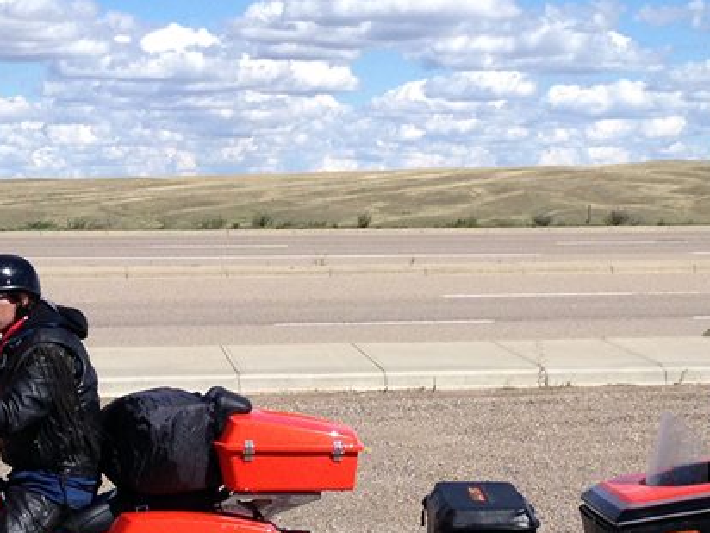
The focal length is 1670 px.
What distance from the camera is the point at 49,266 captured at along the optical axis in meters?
26.9

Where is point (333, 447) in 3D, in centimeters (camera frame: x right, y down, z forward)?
(-8, 65, 595)

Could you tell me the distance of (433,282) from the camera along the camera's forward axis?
24.1m

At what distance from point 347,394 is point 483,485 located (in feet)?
21.5

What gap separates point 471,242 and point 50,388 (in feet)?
93.7

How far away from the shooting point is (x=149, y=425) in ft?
19.5

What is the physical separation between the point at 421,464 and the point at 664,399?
3.17m

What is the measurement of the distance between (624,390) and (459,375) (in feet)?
4.50

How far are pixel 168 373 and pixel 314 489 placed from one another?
796 cm

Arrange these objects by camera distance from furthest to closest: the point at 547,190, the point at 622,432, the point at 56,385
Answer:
the point at 547,190, the point at 622,432, the point at 56,385

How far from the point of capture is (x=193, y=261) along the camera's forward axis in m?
28.3

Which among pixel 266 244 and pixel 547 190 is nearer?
pixel 266 244

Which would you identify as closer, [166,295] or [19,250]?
[166,295]

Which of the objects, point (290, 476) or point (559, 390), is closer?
point (290, 476)

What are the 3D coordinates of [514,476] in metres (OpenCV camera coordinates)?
(0.96, 1.26, 9.98)

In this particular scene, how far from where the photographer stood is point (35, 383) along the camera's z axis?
18.7 ft

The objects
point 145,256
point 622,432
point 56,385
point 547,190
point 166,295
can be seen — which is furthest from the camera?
point 547,190

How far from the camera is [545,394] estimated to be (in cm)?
1318

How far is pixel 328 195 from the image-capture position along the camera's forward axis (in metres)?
74.9

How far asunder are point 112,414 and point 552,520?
3.61 meters

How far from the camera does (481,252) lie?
100ft

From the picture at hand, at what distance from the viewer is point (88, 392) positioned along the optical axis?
19.2 ft

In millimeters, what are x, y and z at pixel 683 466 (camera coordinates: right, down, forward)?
(1304, 795, 6631)
